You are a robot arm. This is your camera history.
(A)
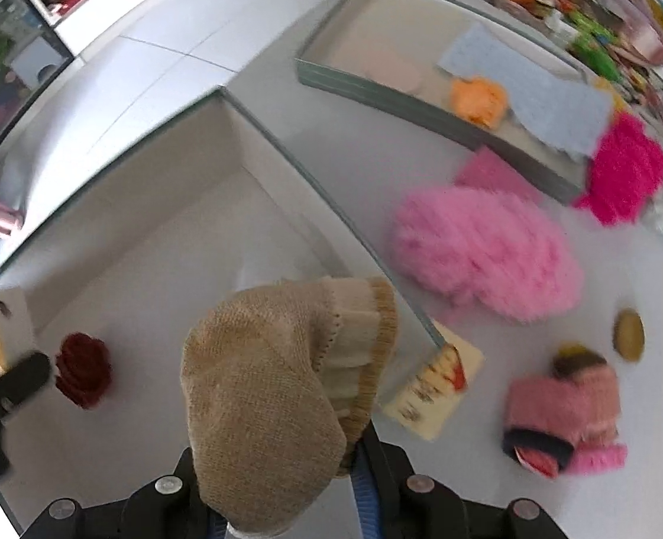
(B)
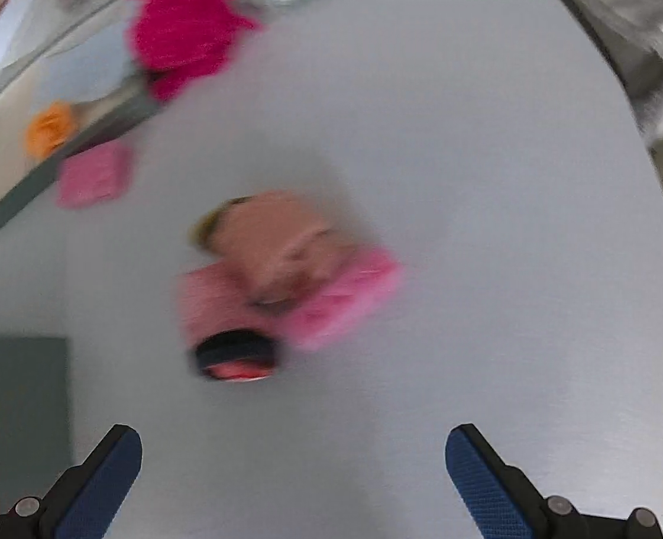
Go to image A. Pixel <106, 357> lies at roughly 235 millimeters from the camera.
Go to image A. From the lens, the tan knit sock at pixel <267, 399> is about 74 millimeters away.
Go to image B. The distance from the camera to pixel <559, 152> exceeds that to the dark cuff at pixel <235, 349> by 56 millimeters.
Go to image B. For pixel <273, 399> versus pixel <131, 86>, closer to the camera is pixel <273, 399>.
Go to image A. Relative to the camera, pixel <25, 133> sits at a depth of 961 millimeters.
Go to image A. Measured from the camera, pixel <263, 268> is 273 millimeters away.
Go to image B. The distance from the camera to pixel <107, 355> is 242 millimeters.
